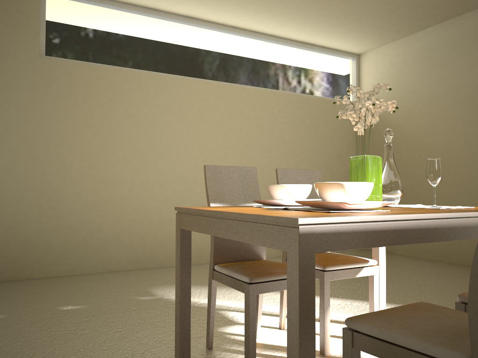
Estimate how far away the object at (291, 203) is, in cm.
212.5
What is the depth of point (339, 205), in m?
1.639
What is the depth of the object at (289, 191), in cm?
212.9
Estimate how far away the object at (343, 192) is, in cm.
165.7
